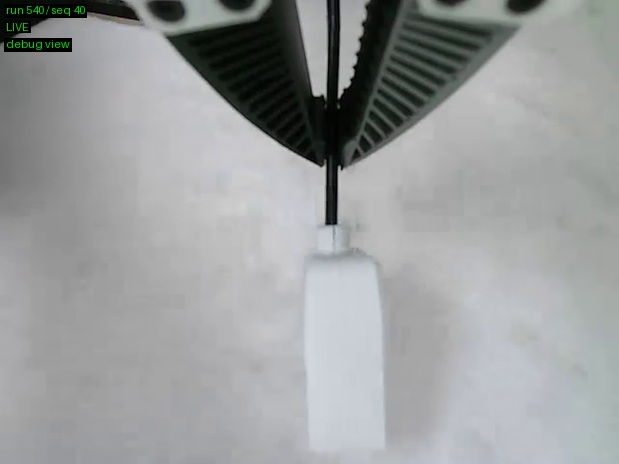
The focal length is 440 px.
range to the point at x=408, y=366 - 12.3 centimeters
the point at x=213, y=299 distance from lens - 13.9 centimeters
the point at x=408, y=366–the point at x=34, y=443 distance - 10.4 centimeters
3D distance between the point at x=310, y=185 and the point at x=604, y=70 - 13.6 centimeters
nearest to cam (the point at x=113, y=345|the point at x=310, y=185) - The point at x=113, y=345
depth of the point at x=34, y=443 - 11.9 centimeters
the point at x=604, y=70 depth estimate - 18.6 centimeters
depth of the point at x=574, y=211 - 14.8 centimeters
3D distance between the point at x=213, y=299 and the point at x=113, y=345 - 3.2 centimeters
